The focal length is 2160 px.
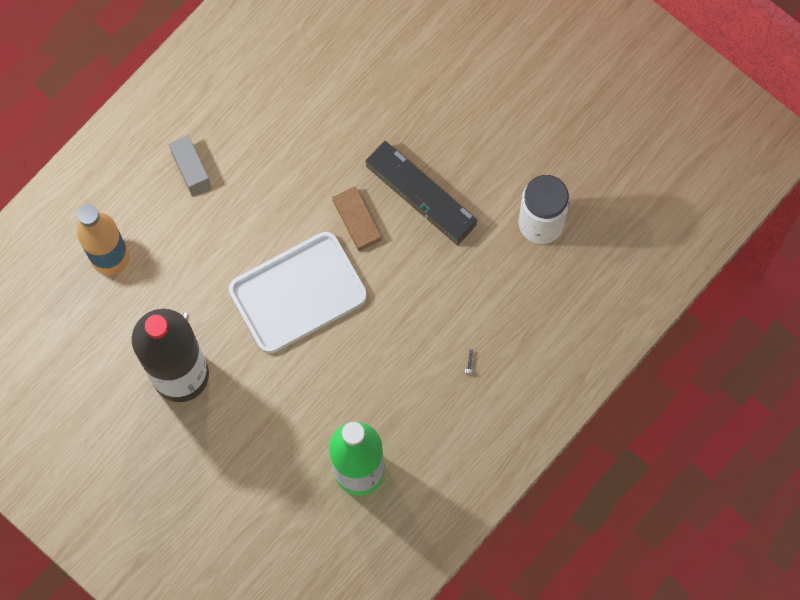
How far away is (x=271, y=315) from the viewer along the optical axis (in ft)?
10.86

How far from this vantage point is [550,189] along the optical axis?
10.530 feet

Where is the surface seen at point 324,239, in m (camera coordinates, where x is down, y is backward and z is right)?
(-0.093, -3.341, -0.117)

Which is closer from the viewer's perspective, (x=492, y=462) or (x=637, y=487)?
(x=492, y=462)

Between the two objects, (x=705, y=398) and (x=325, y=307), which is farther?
(x=705, y=398)

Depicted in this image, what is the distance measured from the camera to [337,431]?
120.84 inches

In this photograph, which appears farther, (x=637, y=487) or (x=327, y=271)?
(x=637, y=487)

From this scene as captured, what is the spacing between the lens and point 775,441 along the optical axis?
4.08 m

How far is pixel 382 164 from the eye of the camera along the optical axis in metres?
3.34

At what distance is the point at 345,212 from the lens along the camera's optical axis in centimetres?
333.1

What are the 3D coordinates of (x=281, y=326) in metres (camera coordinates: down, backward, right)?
(0.041, -3.307, -0.181)

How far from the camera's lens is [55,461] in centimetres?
326.1

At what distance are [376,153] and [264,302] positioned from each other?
0.945ft

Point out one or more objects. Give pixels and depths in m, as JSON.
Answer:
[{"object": "box", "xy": [421, 193], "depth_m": 3.325}, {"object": "bottle", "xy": [101, 241], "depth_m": 3.183}]

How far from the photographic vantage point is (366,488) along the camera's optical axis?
3193 mm

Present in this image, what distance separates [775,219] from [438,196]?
0.78 meters

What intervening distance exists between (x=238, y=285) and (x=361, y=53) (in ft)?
1.39

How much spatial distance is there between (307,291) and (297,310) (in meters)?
0.03
